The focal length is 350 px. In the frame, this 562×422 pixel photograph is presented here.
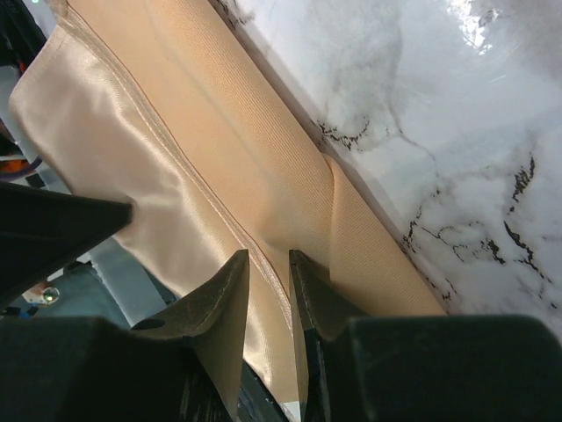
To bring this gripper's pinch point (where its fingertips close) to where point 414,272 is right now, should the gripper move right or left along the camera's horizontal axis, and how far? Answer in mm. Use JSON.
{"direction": "right", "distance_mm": 47}

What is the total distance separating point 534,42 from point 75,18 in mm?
201

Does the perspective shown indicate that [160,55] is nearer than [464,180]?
No

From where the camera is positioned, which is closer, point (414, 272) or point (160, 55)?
point (414, 272)

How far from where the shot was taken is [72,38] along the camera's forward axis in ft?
0.610

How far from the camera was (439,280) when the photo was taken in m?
0.104

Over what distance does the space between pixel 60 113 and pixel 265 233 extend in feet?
0.531

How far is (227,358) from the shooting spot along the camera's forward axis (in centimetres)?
9.8

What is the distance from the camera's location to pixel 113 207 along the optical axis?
192mm

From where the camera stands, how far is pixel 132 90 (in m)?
0.172

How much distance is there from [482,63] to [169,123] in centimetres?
13.1

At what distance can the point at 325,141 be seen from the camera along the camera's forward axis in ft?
0.367

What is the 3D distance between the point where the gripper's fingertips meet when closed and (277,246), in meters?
0.006

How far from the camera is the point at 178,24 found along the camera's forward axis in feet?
0.399

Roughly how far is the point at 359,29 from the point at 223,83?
5.3cm

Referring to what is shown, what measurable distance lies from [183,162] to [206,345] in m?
0.115

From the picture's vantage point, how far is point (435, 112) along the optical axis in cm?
8.2

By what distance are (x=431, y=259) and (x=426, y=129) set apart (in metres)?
0.040

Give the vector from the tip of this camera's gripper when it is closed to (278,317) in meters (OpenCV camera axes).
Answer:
(0.004, 0.036, 0.033)

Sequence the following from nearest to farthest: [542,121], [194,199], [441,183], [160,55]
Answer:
[542,121]
[441,183]
[160,55]
[194,199]

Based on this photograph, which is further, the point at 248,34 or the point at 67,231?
the point at 67,231

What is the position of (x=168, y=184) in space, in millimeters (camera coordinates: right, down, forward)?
(-61, -15, 182)

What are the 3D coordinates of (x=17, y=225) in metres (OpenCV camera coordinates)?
(-0.127, 0.006, 0.163)

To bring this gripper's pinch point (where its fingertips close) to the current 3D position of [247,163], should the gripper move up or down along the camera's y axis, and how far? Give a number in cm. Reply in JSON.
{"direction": "up", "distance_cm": 3.9}

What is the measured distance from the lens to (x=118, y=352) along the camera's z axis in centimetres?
4.1

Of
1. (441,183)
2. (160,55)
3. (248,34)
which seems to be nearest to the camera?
(441,183)

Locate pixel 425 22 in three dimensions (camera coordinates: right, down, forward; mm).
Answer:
(31, -42, 74)
